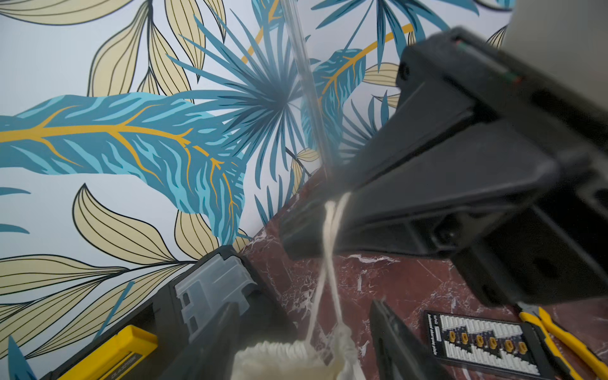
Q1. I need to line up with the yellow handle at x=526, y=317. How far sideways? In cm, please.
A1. Right by 35.1 centimetres

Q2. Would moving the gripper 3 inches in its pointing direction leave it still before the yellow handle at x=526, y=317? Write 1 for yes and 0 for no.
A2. 1

